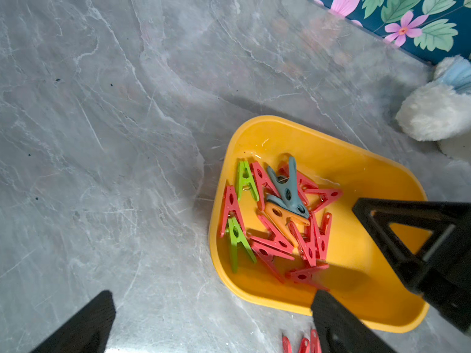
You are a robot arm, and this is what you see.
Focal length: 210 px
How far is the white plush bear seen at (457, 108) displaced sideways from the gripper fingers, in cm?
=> right 31cm
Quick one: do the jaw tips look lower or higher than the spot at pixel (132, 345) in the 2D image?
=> higher
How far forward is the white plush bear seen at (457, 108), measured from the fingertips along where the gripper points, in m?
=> 0.22m
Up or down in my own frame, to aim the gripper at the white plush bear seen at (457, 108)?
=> up
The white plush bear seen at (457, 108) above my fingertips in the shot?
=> yes
